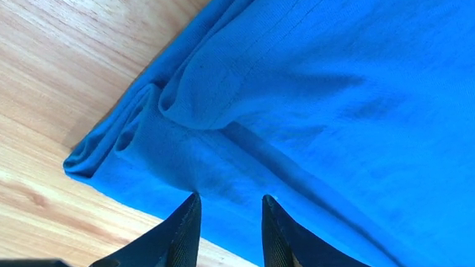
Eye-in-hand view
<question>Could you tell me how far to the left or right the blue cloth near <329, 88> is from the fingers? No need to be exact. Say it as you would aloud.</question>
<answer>Right: four centimetres.</answer>
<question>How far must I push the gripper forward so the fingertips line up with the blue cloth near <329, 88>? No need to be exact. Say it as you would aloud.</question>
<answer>Two centimetres.</answer>
